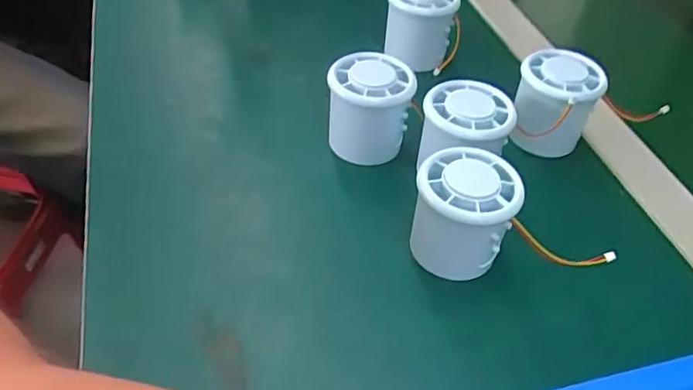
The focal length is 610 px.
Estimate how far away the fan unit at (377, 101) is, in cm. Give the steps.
Opposite edges: (371, 51), (371, 166)
Real size ≈ 8.0 cm
Apparent size = 166 − 51 = 115 px
Depth = focal length × real size / apparent size = 610 × 8.0 / 115 = 42.4 cm
